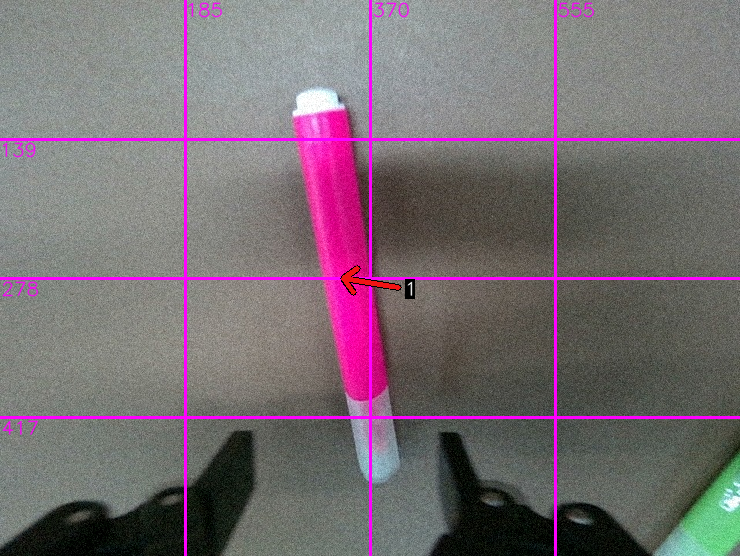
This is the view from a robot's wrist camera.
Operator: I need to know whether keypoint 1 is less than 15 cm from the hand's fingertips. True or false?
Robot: true
